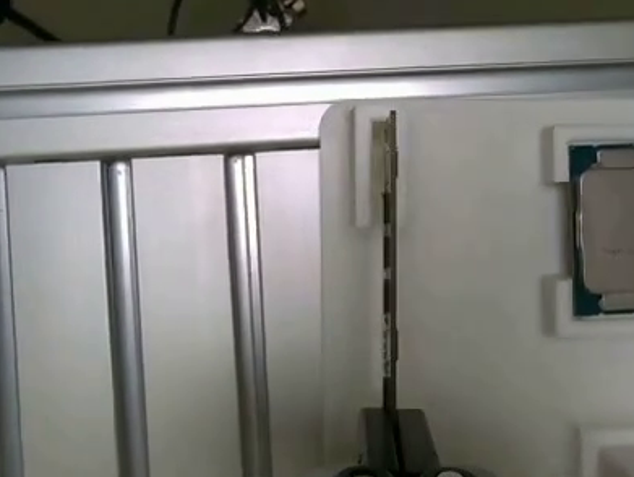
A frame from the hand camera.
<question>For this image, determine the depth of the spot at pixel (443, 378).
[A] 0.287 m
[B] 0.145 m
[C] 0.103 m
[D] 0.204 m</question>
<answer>D</answer>
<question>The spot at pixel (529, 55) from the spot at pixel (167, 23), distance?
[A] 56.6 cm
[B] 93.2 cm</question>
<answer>B</answer>
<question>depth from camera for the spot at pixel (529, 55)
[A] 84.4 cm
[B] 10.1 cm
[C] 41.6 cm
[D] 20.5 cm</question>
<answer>D</answer>
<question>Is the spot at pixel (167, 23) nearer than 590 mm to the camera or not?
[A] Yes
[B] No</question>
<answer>B</answer>
